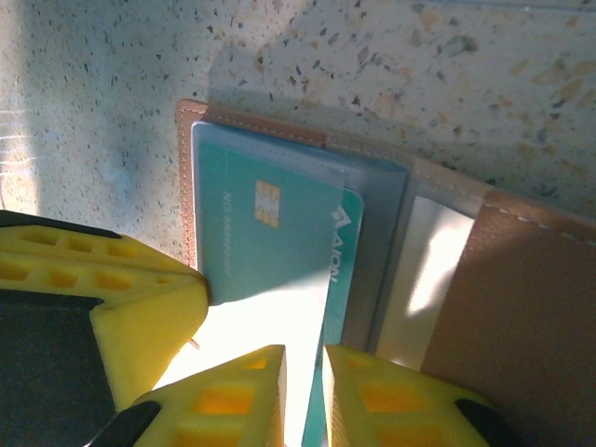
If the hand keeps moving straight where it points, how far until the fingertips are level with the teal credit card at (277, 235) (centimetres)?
approx. 1.4 centimetres

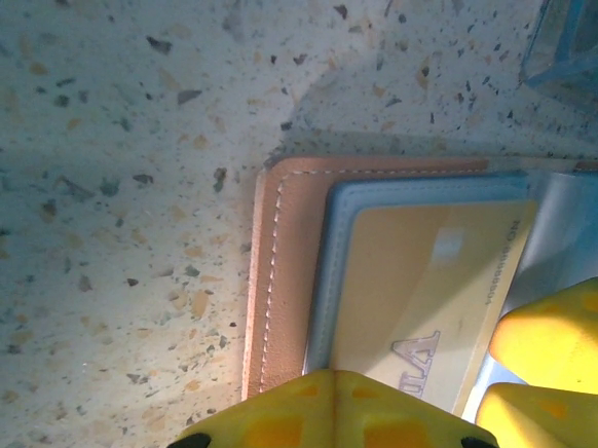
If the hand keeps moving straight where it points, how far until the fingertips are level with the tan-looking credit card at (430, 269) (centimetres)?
approx. 1.4 centimetres

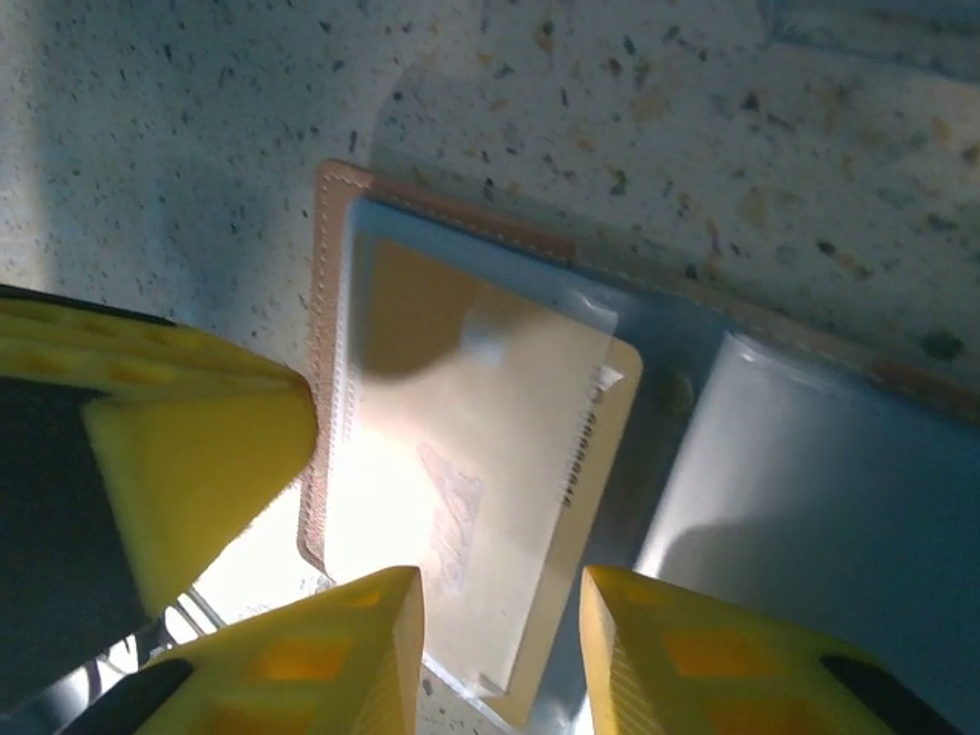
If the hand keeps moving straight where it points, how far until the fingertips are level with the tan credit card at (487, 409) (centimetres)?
approx. 1.9 centimetres

